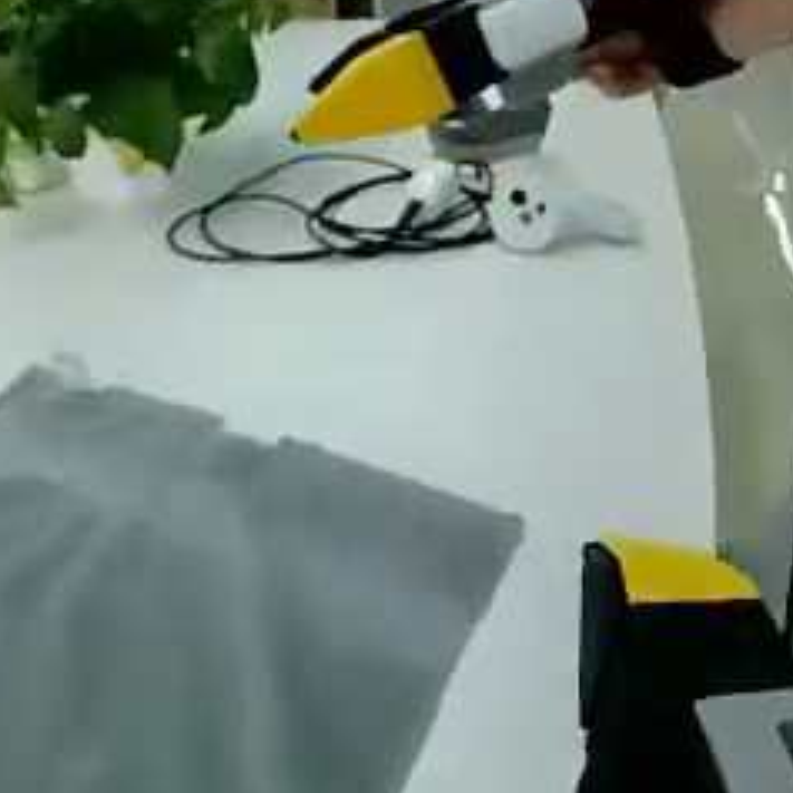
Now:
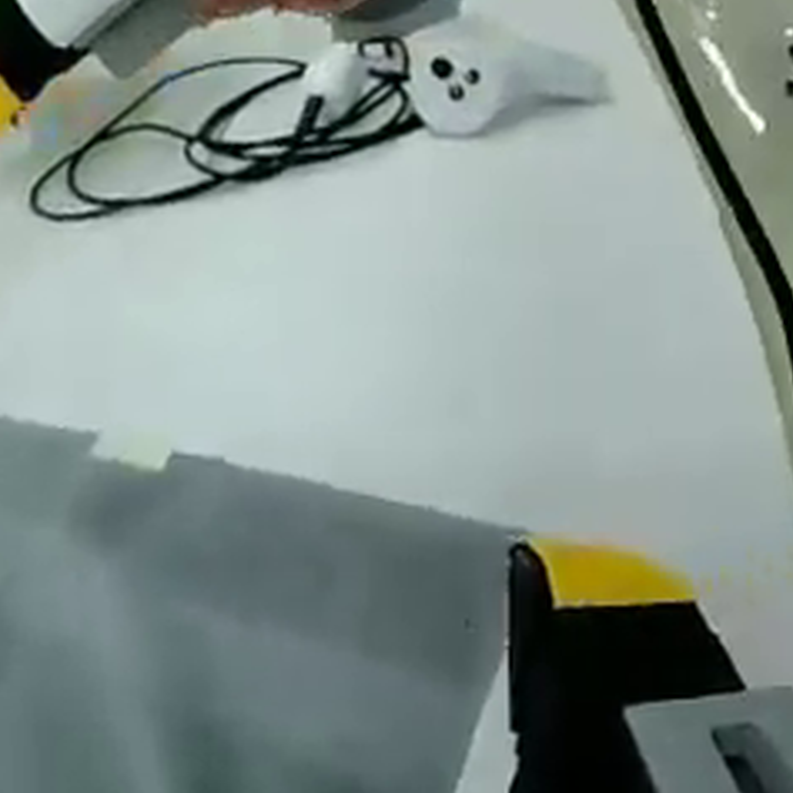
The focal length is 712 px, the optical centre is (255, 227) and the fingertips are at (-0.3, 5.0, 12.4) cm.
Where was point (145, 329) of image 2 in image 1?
[266, 351]
